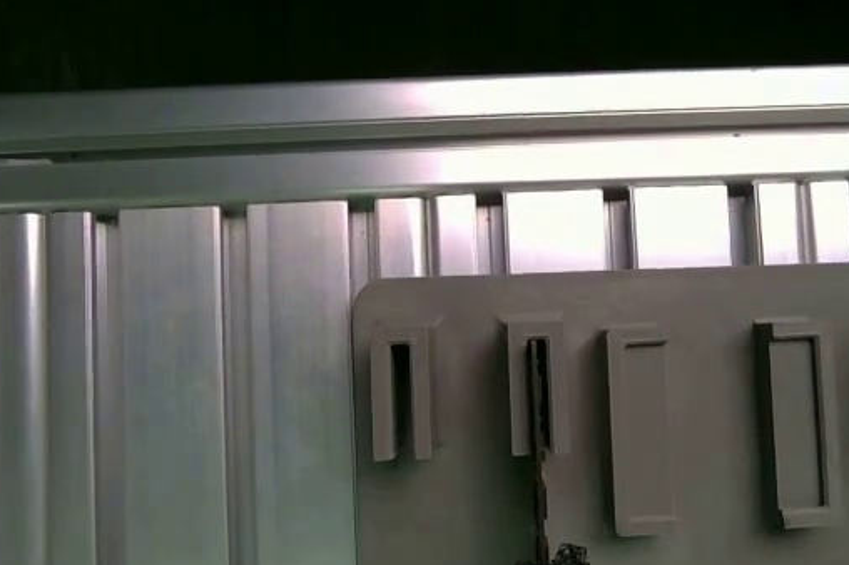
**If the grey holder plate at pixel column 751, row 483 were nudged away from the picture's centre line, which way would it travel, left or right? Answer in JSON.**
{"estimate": "right"}

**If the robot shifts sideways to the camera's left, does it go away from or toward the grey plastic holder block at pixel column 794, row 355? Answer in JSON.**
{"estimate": "away from"}

